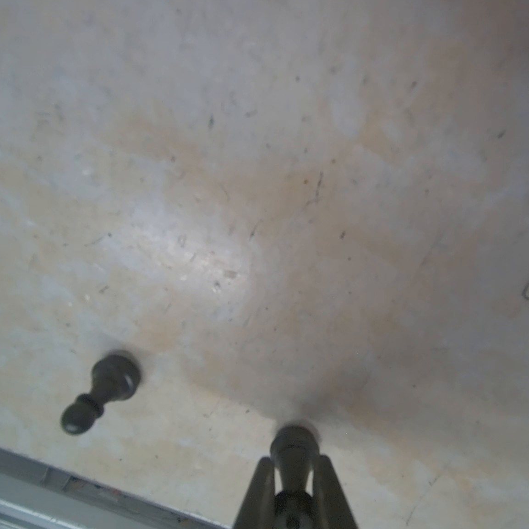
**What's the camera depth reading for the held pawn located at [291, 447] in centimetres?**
10 centimeters

